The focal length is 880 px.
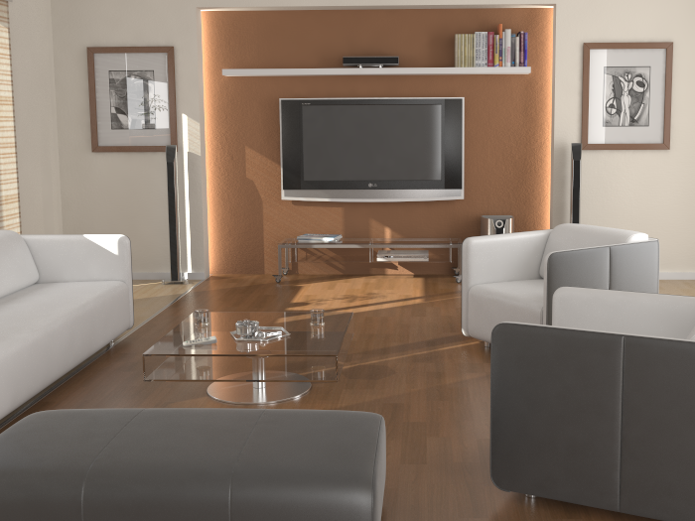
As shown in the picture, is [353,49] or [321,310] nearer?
[321,310]

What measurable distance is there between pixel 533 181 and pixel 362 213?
1.53m

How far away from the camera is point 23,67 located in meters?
7.00

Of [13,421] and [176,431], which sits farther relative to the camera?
[13,421]

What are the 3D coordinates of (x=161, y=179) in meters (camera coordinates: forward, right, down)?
(7.64, -1.59, -0.70)

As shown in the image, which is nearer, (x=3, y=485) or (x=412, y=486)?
(x=3, y=485)

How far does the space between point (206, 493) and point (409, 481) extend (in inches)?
39.2

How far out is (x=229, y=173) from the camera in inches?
308

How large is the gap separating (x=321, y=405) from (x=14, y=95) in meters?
4.05

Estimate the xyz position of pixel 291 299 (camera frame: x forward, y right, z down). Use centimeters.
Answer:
(682, -43, 30)

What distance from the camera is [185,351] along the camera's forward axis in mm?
4150

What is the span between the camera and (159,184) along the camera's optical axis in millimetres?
7648

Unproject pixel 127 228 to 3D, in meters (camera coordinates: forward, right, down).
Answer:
(7.73, -1.90, -0.28)

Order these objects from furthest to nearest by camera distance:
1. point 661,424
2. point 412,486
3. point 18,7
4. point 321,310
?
point 18,7 → point 321,310 → point 412,486 → point 661,424

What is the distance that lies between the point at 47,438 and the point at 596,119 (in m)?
5.55

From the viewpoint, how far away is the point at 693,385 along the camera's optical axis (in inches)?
108

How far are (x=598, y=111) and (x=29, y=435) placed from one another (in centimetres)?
558

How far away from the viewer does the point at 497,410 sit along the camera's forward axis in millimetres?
3104

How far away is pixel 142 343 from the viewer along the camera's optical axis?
553 centimetres

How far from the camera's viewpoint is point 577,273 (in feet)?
15.5

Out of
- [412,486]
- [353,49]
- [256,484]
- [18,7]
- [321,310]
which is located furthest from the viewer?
[353,49]

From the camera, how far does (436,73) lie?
7.41 metres

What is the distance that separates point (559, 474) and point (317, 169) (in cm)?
499
